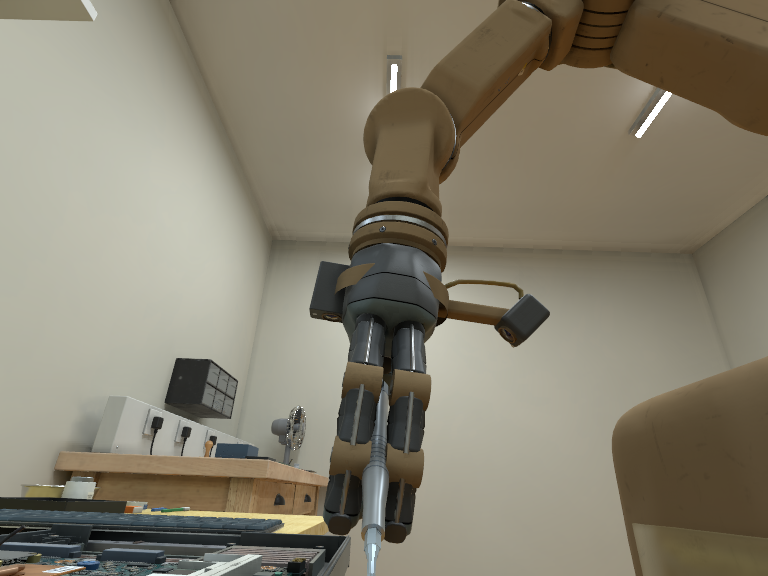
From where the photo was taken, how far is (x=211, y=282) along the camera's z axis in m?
2.232

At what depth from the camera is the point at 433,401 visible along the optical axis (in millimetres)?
2787

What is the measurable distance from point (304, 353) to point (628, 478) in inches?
109.58

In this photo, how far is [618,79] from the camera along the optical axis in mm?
1970

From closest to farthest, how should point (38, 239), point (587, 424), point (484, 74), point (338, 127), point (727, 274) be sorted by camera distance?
1. point (484, 74)
2. point (38, 239)
3. point (338, 127)
4. point (587, 424)
5. point (727, 274)

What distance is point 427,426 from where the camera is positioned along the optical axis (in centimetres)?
271.6

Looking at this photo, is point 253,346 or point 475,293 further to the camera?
point 475,293

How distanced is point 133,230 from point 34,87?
21.42 inches

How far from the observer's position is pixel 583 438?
8.814ft

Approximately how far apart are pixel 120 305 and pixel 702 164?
3062 millimetres

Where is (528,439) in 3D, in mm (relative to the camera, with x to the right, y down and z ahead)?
(930, 975, 2682)

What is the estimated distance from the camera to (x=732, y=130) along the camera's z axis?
7.254 feet

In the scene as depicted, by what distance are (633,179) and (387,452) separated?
2962 millimetres

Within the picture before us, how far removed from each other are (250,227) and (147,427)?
5.452 ft

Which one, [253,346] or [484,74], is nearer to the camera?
[484,74]

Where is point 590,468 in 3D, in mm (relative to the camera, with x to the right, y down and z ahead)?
(1292, 1130, 2608)

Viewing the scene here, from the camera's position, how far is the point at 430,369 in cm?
288.3

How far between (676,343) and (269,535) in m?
3.426

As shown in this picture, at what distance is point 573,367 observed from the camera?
9.492 feet

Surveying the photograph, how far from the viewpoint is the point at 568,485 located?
256.5 cm

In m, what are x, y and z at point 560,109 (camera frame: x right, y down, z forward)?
(0.904, -0.914, 2.133)

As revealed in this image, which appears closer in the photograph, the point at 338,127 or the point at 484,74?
the point at 484,74

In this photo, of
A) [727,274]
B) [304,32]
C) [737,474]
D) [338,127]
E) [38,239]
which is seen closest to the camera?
[737,474]
